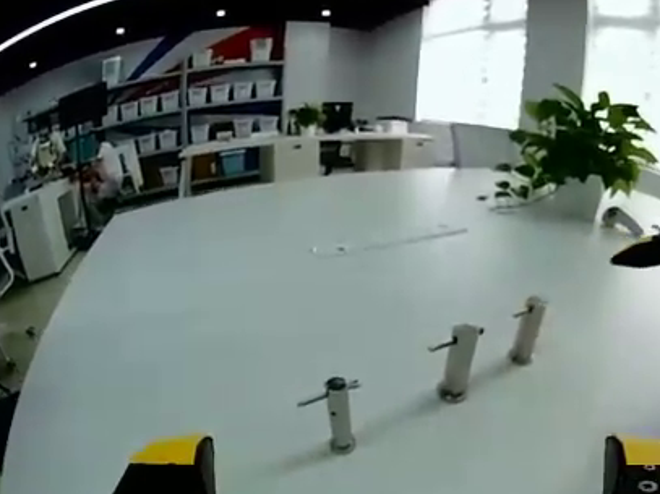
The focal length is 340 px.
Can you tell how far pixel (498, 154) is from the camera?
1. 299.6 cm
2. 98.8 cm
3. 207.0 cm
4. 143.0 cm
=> 4
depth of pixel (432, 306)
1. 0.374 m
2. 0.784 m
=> 1
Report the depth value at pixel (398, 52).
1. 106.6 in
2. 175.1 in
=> 2
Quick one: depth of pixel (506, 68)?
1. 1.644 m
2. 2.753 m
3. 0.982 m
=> 2
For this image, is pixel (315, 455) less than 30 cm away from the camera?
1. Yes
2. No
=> 1
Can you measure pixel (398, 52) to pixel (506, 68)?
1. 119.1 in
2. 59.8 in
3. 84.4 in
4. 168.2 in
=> 3
